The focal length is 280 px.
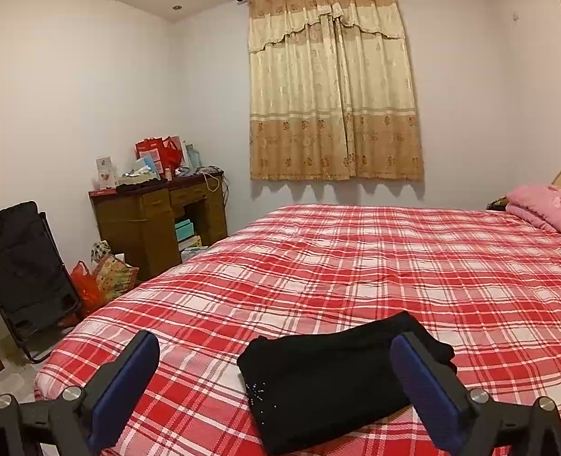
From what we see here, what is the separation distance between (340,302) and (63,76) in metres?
2.43

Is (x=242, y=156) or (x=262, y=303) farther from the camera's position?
(x=242, y=156)

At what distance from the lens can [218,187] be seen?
2654mm

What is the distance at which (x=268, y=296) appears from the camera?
59.3 cm

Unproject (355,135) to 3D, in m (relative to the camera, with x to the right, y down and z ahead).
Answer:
(0.636, -0.795, 2.252)

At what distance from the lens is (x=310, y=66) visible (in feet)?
7.25

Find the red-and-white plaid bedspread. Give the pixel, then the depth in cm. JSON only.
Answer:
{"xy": [432, 284], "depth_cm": 59.4}

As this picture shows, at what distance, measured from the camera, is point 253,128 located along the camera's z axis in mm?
2516

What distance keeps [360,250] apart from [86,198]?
2.01 m

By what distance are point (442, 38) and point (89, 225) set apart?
3.38 metres

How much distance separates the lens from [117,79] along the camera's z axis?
1.99m

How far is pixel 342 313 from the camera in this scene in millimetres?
517

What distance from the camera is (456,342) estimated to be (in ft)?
1.26

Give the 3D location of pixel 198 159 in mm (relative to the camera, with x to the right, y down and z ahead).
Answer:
(-837, -713, 2780)

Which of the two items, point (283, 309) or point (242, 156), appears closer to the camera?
point (283, 309)

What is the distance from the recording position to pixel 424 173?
2.18m

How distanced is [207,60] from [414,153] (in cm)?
224.1

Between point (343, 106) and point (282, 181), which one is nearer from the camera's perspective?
point (343, 106)
